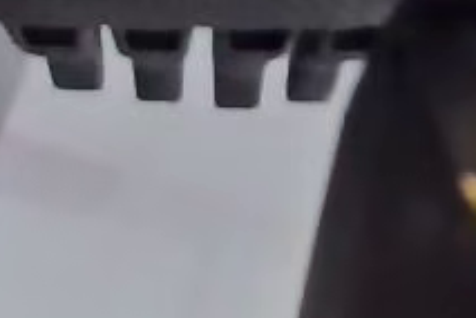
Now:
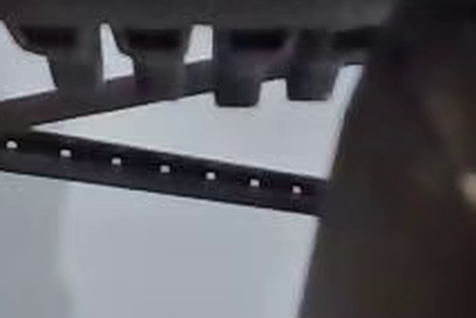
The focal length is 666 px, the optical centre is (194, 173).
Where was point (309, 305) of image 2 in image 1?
on the gripper
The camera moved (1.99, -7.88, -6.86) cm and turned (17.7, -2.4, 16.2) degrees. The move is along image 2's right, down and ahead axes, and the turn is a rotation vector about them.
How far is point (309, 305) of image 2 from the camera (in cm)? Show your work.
In image 1: it moves with the camera, so can't triangulate
Estimated depth ≈ 6.4 cm
